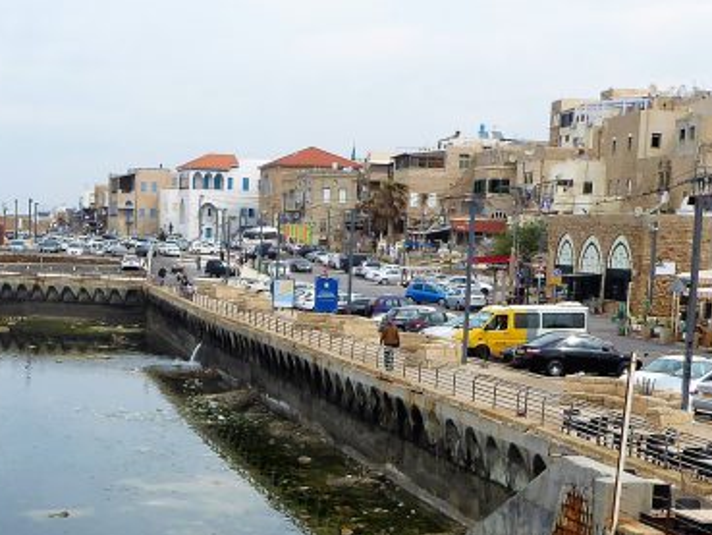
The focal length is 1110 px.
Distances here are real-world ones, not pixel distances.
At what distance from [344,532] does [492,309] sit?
52.3ft

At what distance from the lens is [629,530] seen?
17.1 m

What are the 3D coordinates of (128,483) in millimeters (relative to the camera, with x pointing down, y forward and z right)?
(6260, 31640, -6625)

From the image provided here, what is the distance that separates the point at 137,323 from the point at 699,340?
43115 millimetres

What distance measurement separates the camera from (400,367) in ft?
110

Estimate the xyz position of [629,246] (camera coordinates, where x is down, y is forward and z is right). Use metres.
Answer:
(-1.07, 55.77, 12.85)

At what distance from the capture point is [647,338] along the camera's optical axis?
4717 centimetres

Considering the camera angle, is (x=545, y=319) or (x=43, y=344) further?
(x=43, y=344)

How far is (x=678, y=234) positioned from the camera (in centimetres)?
5270

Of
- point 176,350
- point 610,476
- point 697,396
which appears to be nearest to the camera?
point 610,476

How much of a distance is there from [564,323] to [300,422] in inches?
409

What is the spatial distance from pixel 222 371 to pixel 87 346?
45.9 ft

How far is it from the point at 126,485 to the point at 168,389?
1793 cm

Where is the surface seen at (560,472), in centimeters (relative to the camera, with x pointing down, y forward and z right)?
(331, 1885, 322)

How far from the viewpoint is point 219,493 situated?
3104cm

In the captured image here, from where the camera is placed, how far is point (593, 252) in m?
59.3

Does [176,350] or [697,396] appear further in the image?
[176,350]

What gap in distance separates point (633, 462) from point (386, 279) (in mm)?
54080

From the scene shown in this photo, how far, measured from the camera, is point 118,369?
54967mm

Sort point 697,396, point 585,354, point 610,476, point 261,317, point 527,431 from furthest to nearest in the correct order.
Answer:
1. point 261,317
2. point 585,354
3. point 697,396
4. point 527,431
5. point 610,476

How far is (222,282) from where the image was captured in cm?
6644

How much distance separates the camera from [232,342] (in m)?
51.5

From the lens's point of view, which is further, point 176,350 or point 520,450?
point 176,350
